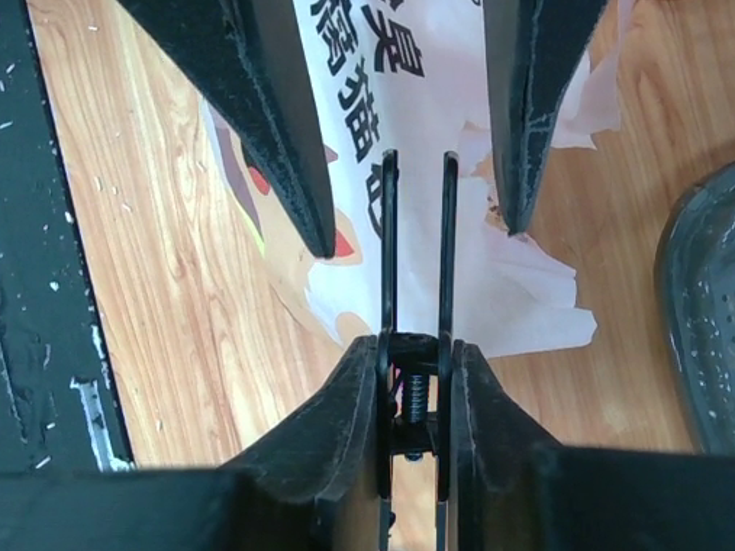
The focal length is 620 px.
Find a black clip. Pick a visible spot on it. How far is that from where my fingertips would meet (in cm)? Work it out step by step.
Where the fingertips would meet: at (387, 359), depth ≈ 14.9 cm
Black clip: at (412, 353), depth ≈ 13.0 cm
Ahead = object depth - fingertip depth = 13.0 - 14.9 = -1.9 cm
Right of the fingertips ≈ 0.6 cm
Down from the fingertips ≈ -0.3 cm
Straight-line distance = sqrt(ahead^2 + right^2 + down^2) = sqrt((-1.9)^2 + 0.6^2 + (-0.3)^2) = 2.0 cm
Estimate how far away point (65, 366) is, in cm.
38.9
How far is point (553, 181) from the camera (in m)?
0.371
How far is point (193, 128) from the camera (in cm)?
38.4
